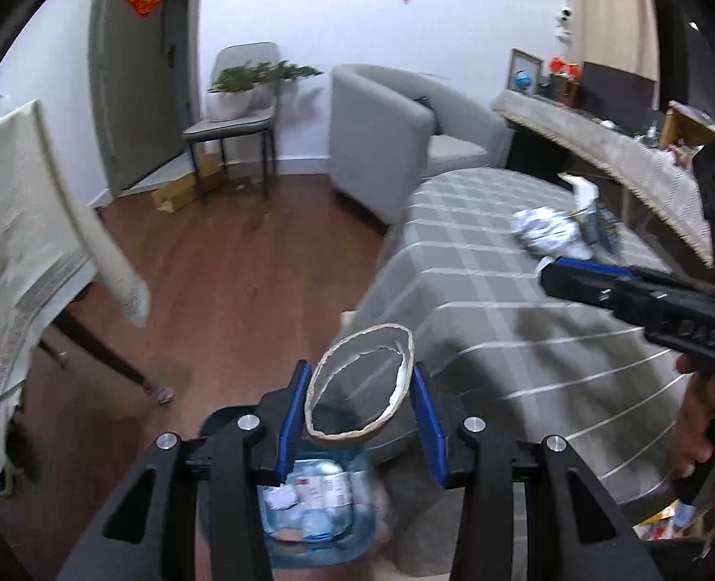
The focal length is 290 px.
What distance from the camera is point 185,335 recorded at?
0.751 meters

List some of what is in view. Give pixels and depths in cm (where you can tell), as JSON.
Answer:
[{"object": "squashed cardboard tape ring", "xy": [359, 383]}, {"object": "armchair", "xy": [390, 140], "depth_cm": 86.1}, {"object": "plant", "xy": [241, 111], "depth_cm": 104.0}, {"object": "trash bin", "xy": [311, 505], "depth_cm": 45.6}]

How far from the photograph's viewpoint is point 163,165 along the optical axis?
1.835 m

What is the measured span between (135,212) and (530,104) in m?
2.296

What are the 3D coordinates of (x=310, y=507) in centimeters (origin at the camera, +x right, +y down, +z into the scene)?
(-9.7, 43.7, 45.2)

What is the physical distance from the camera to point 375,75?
1.115 meters

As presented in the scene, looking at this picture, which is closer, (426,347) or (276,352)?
(426,347)

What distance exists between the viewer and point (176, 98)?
1718 millimetres

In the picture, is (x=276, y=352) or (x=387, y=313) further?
(x=276, y=352)

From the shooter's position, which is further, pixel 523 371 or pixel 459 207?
pixel 459 207

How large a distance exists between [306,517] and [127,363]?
1.666ft

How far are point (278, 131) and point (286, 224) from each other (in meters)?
0.676

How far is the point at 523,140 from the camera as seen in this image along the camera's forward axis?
49.53 inches

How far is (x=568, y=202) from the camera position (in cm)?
36.0

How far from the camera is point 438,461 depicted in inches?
2.69

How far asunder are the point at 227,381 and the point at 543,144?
6.216ft

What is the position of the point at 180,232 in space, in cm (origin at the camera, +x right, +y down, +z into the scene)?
(-82.4, -27.5, 113.6)

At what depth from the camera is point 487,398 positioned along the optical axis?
14.5 cm
